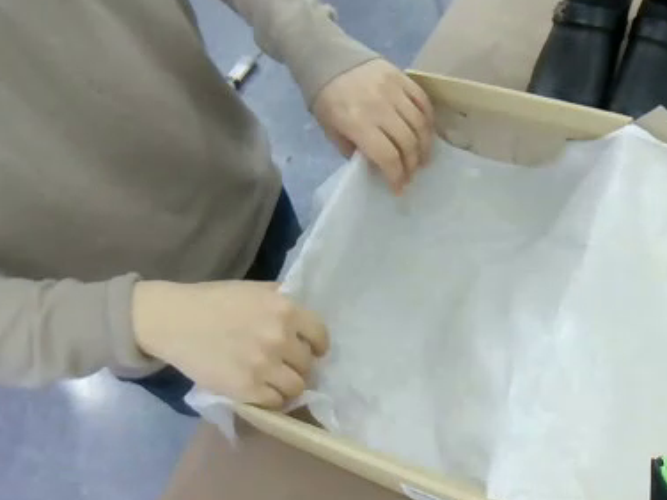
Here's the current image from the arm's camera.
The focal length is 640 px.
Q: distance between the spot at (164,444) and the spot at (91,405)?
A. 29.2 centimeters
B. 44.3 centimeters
A

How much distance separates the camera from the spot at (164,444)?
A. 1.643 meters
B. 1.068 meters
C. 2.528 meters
A

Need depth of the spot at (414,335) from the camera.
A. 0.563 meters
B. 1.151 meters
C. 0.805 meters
A

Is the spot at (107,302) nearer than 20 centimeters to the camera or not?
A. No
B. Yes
A

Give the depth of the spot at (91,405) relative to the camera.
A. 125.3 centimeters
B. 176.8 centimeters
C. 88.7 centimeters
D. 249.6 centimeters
B

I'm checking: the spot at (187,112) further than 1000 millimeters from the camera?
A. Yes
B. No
B

